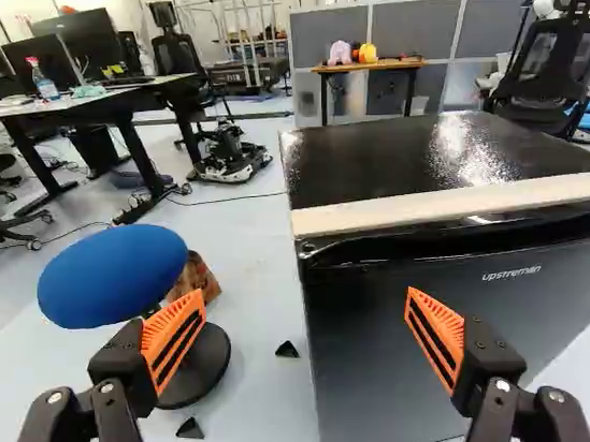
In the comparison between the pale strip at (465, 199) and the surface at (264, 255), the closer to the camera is the pale strip at (465, 199).
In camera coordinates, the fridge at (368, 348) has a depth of 32.7 centimeters.
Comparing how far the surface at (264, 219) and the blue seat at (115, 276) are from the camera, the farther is the surface at (264, 219).
